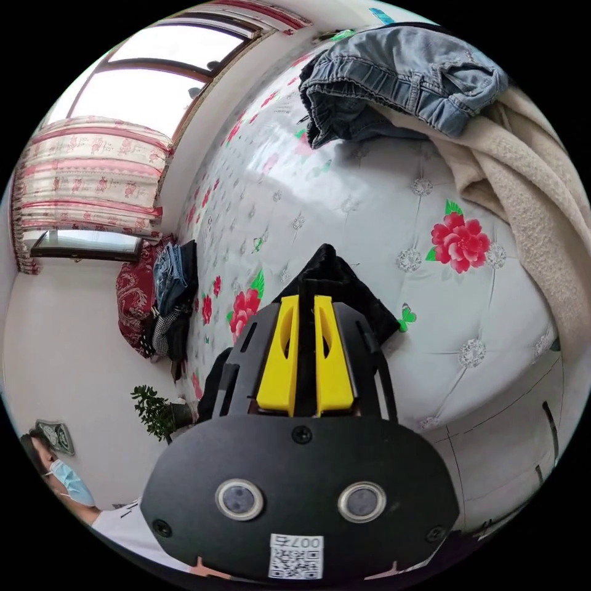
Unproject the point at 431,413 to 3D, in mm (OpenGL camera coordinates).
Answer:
(250, -208, -225)

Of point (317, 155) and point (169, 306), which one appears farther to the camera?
point (169, 306)

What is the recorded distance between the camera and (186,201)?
1917 millimetres

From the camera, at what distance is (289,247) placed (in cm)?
49.7

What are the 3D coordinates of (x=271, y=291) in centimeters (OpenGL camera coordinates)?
(-8.6, 3.4, -54.4)

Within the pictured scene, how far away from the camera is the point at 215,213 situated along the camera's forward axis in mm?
1034

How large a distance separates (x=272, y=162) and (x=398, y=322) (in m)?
0.780

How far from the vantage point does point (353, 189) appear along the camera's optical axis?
0.358 metres

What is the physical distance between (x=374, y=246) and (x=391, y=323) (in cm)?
15.9

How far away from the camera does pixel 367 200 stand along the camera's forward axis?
0.334m

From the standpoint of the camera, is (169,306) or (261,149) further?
(169,306)

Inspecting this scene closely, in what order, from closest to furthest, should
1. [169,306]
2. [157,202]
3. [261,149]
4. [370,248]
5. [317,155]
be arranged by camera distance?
[370,248] < [317,155] < [261,149] < [169,306] < [157,202]

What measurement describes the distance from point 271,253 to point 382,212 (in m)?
0.365

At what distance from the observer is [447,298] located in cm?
22.9

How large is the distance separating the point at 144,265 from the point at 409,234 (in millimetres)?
2817

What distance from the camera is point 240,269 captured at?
70.2 centimetres

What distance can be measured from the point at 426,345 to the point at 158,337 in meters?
1.767

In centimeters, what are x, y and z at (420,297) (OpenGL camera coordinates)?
(21.8, 0.8, -26.4)

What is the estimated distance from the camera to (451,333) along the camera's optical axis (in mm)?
220

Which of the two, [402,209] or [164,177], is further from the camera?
[164,177]

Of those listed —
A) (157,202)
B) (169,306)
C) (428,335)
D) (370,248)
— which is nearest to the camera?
(428,335)

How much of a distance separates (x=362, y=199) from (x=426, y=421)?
0.490 meters

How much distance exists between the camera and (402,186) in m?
0.278
